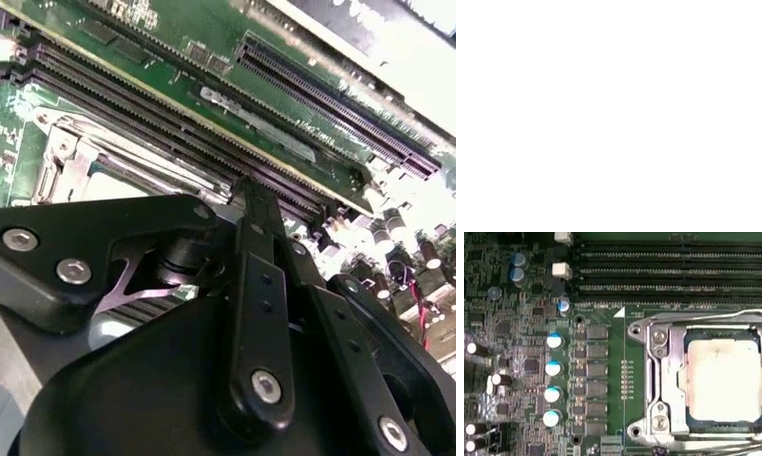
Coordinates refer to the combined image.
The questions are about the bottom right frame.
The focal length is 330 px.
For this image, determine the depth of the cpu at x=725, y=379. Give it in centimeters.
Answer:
Around 17.5 cm.
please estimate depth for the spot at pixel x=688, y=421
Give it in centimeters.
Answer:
That's 17.6 cm.
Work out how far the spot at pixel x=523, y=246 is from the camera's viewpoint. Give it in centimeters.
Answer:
19.9 cm or so.
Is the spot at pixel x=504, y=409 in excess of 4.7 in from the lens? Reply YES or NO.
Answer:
YES
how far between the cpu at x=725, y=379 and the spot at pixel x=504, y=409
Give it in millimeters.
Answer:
Close to 121 mm.
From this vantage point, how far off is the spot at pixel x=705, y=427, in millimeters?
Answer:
It's roughly 176 mm from the lens.
